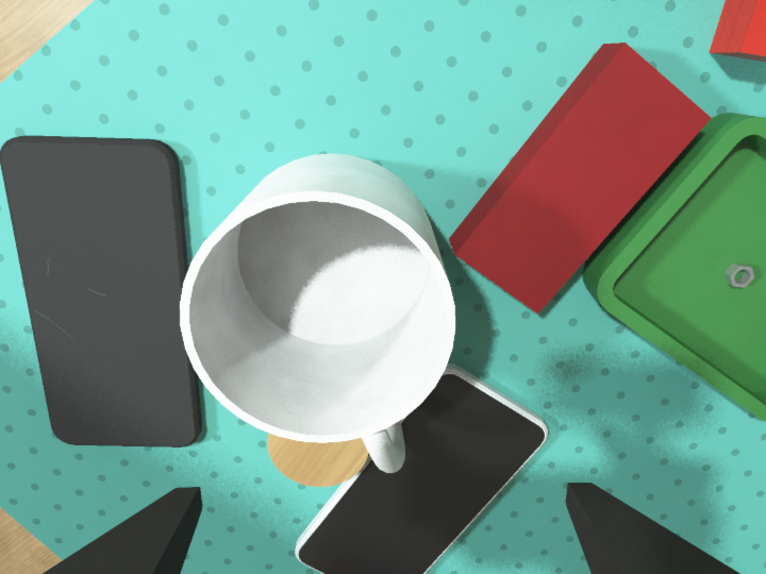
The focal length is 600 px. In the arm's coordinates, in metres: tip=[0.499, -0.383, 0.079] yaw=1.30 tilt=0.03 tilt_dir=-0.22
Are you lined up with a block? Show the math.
Block: pixel (578, 175)
Where the gripper would land: (380, 237)
Error right in the image: about 0.077 m
Error up in the image: about 0.030 m
Image right, in the arm's axes = (cos(yaw), sin(yaw)) = (cos(1.30), sin(1.30)) = (0.267, 0.964)
Image up, in the arm's axes = (-sin(yaw), cos(yaw)) = (-0.964, 0.267)
Move = error right * image right + error up * image up = 0.077 * (0.267, 0.964) + 0.030 * (-0.964, 0.267) = (-0.008, 0.082) m
Target = tip + move = (0.499, -0.383) + (-0.008, 0.082) = (0.491, -0.301) m
Distance to move = sqrt((-0.008)^2 + 0.082^2) = 0.082 m
Lined up (within 0.02 m)? 0.082 >= 0.02, so no
